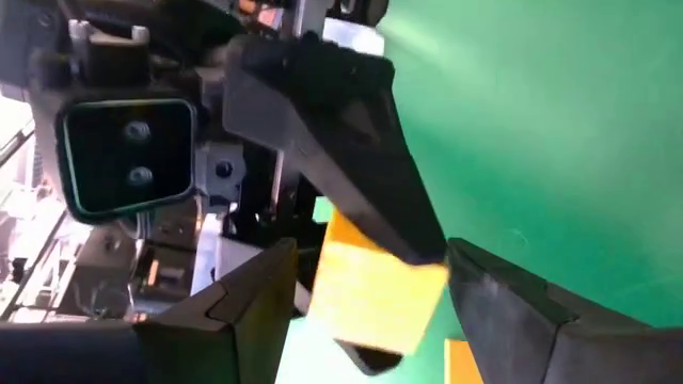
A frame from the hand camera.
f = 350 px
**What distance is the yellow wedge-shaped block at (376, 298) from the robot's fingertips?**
1.4 centimetres in a straight line.

